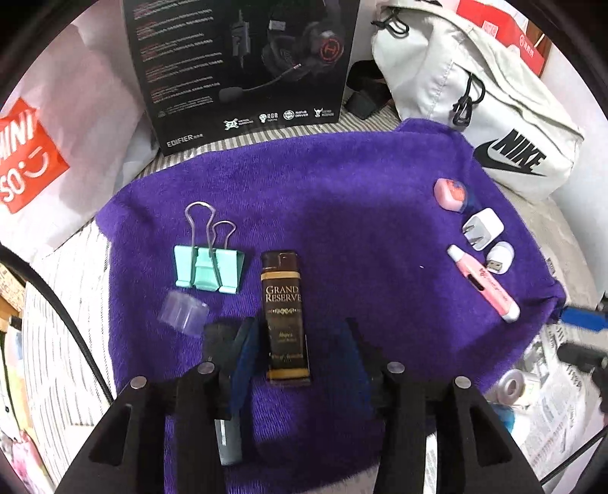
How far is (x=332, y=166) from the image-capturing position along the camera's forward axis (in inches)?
7.08

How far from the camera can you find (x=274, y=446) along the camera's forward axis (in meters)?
0.097

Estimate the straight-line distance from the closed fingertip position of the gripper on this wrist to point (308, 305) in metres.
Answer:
0.013

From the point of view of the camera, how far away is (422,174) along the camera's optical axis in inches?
7.74

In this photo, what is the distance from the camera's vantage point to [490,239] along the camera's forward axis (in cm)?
14.5

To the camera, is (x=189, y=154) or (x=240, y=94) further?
(x=189, y=154)

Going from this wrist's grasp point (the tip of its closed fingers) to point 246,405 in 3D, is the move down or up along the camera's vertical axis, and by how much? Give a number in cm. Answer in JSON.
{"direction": "down", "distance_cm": 4.2}

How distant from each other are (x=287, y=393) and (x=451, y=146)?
0.270 meters

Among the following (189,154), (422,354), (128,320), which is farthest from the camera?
(189,154)

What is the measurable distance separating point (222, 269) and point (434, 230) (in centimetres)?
16.4

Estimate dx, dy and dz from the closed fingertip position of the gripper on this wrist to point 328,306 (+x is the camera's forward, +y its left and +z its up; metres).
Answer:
(0.006, -0.017, 0.009)

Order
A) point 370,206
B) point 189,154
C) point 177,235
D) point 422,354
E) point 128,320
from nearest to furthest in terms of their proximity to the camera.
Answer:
point 128,320
point 422,354
point 177,235
point 370,206
point 189,154

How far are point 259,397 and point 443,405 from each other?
9.2cm

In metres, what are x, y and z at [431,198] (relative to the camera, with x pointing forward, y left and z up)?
(0.186, -0.122, 0.060)

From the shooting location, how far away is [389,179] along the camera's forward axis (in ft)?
0.626

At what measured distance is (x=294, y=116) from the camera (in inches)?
8.75

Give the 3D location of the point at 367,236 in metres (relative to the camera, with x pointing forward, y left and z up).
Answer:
(0.162, -0.048, 0.020)

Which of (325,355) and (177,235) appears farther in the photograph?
(177,235)

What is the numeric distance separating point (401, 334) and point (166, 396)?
0.129 metres

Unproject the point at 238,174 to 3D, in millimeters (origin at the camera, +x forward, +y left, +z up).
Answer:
(159, 46, 66)

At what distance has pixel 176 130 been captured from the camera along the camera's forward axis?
0.607 feet

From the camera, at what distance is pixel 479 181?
178 millimetres

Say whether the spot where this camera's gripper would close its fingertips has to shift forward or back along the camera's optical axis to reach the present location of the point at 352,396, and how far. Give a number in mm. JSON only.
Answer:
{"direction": "back", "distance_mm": 18}

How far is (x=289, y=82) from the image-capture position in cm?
18.1

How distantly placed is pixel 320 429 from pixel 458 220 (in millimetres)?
201

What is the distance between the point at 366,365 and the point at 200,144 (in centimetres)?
25.2

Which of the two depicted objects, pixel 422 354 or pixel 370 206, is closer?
pixel 422 354
